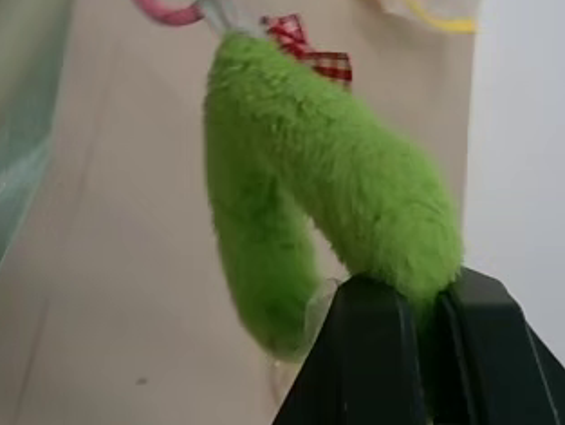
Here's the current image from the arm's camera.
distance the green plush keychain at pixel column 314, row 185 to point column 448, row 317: 1.1 inches.
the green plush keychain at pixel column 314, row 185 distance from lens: 3.7 inches.
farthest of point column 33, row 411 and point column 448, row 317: Point column 33, row 411.
